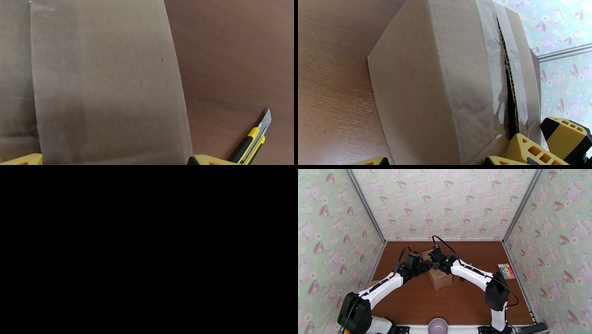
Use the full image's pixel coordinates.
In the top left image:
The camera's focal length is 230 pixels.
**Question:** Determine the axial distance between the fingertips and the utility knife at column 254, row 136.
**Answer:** Roughly 12.0 cm.

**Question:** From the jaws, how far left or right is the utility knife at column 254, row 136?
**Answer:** Right by 18.0 cm.

